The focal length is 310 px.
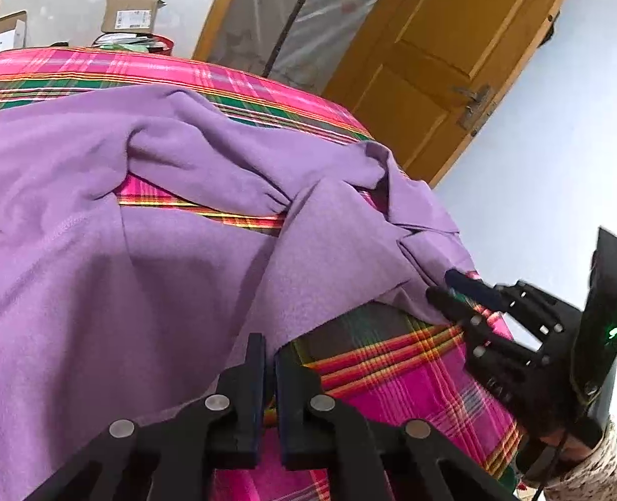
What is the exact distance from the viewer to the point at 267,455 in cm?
13.0

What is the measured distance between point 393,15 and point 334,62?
495 mm

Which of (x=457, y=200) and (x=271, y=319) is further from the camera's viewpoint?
(x=457, y=200)

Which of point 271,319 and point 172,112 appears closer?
point 271,319

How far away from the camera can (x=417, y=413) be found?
0.194 metres

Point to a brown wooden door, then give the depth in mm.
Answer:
(449,60), 924 mm

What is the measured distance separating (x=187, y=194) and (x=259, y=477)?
0.189m

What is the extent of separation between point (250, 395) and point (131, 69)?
47.1 centimetres

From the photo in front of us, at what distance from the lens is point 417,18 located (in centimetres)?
105.1

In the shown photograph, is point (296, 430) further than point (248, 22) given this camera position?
No

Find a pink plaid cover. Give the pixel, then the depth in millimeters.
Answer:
[399, 385], 204 millimeters

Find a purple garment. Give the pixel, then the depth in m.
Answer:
[73,235], 0.138 m

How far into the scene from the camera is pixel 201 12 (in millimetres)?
908

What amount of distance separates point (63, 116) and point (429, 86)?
119.9cm

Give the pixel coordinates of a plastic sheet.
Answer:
[324,0]

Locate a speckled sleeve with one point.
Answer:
(599, 500)

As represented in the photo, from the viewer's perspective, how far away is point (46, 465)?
2.58 inches

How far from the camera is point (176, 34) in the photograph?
0.937 m

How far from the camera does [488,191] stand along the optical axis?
106.8 centimetres

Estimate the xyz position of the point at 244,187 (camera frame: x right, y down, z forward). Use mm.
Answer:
(-49, -50, 232)

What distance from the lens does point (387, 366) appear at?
0.691 ft

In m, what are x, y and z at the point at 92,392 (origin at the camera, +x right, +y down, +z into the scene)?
(-0.095, 0.064, 0.102)
